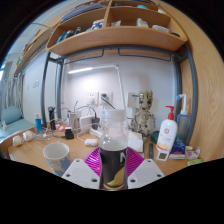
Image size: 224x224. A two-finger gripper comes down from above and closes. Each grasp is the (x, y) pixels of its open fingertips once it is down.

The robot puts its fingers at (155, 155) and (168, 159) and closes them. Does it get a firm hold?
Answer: Yes

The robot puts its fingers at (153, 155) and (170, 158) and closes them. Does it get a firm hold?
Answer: Yes

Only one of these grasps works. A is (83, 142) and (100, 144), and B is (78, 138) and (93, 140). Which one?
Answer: A

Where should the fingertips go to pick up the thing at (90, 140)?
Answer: [[83, 143], [99, 143]]

